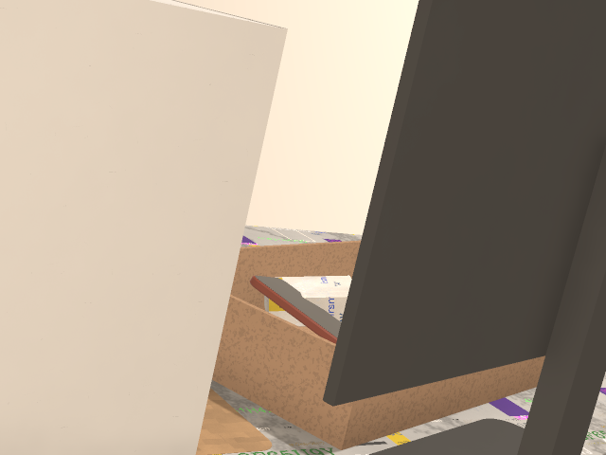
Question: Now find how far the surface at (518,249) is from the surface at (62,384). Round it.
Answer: Just about 12 in.

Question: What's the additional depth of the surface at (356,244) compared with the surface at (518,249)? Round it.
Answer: 21 in farther.

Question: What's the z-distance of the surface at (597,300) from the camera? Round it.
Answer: It's roughly 28 in from the lens.

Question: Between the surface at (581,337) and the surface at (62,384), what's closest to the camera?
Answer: The surface at (62,384) is in front.

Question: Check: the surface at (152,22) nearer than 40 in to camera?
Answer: Yes.

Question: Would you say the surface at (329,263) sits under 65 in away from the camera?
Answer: Yes.

